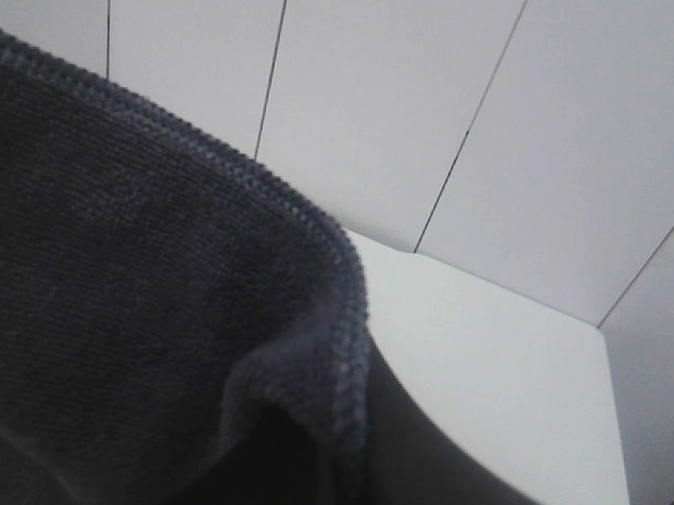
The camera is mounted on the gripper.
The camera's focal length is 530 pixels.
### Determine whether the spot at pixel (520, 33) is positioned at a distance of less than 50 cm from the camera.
No

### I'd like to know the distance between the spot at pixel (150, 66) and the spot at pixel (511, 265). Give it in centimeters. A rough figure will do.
Best guess: 85 cm.

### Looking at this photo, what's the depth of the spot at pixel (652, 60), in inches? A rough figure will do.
Looks like 32 in.

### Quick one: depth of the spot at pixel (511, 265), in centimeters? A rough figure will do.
The camera is 106 cm from the spot at pixel (511, 265).

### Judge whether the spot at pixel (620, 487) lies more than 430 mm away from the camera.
Yes

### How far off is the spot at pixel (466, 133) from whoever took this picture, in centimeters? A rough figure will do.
Its depth is about 96 cm.

